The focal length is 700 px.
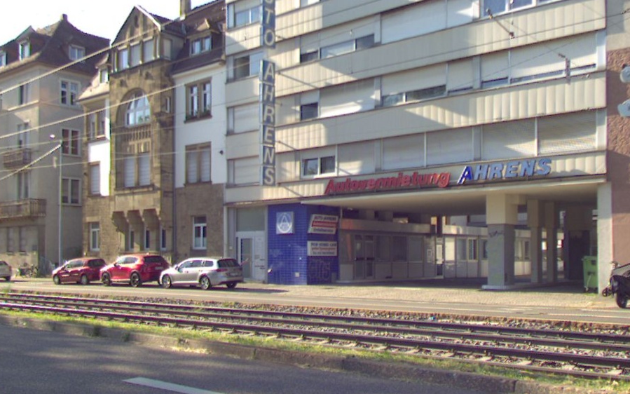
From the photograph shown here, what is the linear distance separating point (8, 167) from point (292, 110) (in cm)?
2908

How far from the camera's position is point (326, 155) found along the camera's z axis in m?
33.5

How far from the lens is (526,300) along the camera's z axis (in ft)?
80.1

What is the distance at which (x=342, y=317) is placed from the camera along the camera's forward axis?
1751cm

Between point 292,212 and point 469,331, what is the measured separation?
20.7 metres

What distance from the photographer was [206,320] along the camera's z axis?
54.4 ft

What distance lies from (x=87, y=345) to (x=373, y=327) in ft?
23.3

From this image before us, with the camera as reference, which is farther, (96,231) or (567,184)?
(96,231)

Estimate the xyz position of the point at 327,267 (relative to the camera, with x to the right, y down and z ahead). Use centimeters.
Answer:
(60, 345, 3517)

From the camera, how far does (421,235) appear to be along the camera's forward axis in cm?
4187

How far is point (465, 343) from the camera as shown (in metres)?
12.0

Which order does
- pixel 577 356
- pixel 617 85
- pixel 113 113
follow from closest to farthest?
pixel 577 356 < pixel 617 85 < pixel 113 113

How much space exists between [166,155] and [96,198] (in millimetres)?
8097

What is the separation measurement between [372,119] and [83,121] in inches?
1201

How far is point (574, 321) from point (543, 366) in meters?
6.14

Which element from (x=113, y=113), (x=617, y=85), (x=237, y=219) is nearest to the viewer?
(x=617, y=85)

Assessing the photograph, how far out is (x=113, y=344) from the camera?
33.9ft

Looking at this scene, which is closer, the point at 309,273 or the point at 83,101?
the point at 309,273

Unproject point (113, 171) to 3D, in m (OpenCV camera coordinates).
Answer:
(-12.42, -1.54, 42.75)

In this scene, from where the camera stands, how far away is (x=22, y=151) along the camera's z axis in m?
52.4

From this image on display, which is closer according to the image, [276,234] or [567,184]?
[567,184]

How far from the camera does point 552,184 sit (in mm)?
26083

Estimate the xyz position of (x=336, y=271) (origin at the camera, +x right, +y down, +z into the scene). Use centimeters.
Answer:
(103, 371, 3567)
